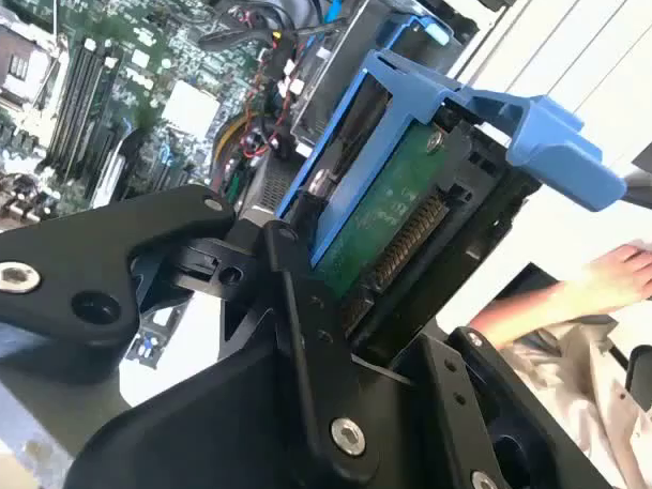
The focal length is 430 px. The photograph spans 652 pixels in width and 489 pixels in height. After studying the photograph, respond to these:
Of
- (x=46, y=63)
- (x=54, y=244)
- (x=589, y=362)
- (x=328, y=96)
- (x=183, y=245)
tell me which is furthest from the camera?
(x=589, y=362)

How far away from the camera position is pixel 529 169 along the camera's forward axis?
0.080 metres

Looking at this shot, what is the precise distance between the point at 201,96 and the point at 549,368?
76.6 cm

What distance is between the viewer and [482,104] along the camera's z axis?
97 millimetres

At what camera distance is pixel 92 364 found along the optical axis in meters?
0.064

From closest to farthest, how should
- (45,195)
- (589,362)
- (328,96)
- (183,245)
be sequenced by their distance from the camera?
(183,245) < (328,96) < (45,195) < (589,362)

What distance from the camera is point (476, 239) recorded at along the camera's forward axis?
99 mm

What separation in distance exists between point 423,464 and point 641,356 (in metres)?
1.103

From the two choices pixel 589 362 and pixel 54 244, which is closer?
pixel 54 244

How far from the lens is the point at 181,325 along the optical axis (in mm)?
416

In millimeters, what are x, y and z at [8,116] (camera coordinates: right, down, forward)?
(-320, -129, 420)

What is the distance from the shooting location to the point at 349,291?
4.53 inches

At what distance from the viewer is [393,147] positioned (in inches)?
4.59

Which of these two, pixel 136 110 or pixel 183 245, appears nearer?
pixel 183 245

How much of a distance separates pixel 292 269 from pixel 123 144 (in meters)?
0.341

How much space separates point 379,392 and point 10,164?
0.511 m

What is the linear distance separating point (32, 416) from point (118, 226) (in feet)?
0.125

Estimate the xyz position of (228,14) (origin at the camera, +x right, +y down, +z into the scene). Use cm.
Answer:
(-8.8, -20.8, 38.0)

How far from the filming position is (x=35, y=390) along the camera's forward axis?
2.43 inches

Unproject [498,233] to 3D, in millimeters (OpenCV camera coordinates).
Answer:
(40, -2, 99)

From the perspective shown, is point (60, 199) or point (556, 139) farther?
point (60, 199)

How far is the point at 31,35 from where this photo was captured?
0.377 m

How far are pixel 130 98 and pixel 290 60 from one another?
0.176m
